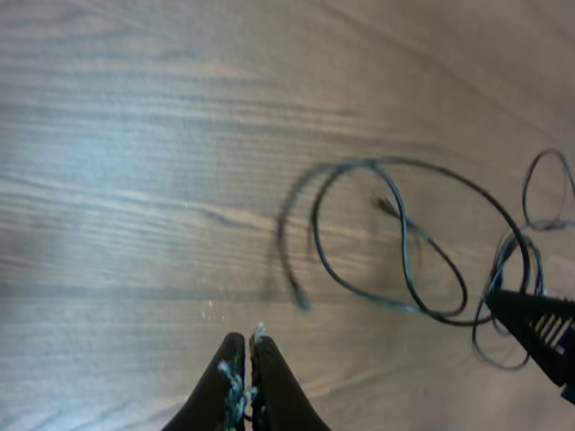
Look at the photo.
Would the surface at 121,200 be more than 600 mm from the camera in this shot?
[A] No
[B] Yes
[A] No
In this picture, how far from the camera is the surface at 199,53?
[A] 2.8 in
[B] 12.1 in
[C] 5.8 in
[B] 12.1 in
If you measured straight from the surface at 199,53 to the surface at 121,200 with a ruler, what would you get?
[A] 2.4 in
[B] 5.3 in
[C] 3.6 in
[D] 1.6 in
[B] 5.3 in
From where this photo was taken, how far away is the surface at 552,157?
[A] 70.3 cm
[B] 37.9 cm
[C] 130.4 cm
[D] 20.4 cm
[A] 70.3 cm
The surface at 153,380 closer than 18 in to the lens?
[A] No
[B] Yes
[B] Yes
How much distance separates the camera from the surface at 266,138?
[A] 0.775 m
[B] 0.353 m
[B] 0.353 m
